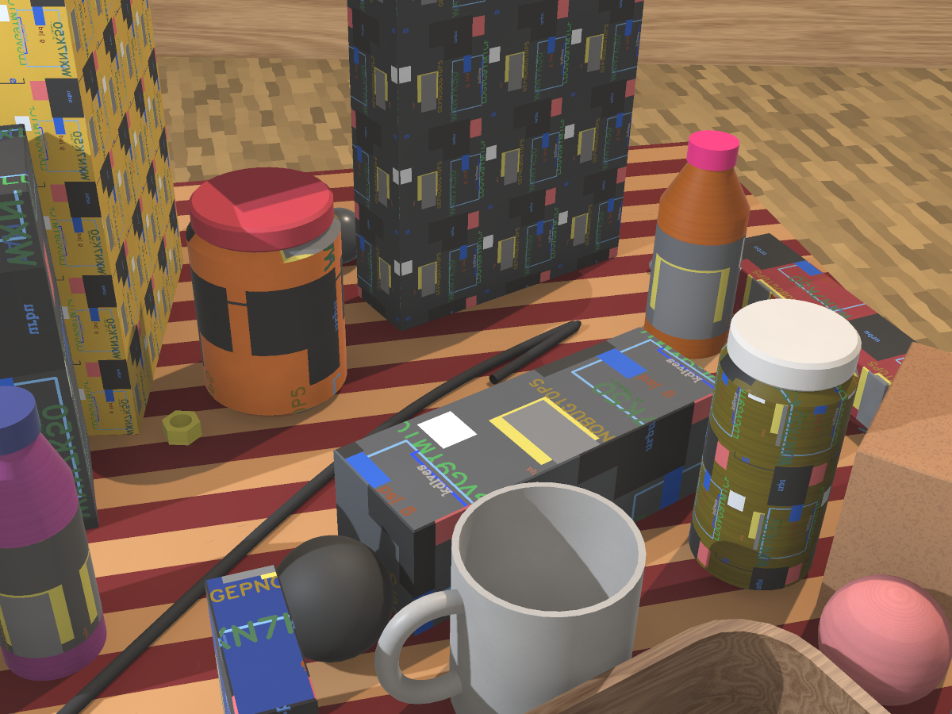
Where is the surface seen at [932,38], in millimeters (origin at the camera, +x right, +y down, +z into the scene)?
(1319, -920, 3373)

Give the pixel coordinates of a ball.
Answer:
(887, 638)

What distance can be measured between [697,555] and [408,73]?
1.039 ft

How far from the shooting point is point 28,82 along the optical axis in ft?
1.814

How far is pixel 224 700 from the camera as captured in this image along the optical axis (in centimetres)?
47.2

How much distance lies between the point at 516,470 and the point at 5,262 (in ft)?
0.813

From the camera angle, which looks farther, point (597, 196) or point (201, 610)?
point (597, 196)

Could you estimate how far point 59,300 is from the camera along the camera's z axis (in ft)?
1.999

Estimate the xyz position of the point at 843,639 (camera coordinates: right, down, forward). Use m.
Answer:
(0.159, 0.122, 0.504)

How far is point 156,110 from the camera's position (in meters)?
0.751

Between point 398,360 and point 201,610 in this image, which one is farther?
point 398,360

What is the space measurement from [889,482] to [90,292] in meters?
0.411

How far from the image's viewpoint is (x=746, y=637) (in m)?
0.497

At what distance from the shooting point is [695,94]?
3.208 m

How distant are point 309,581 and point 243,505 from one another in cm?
13.0

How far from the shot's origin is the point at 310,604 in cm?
50.4

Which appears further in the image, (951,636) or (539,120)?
(539,120)

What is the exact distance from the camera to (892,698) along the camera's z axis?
501 millimetres
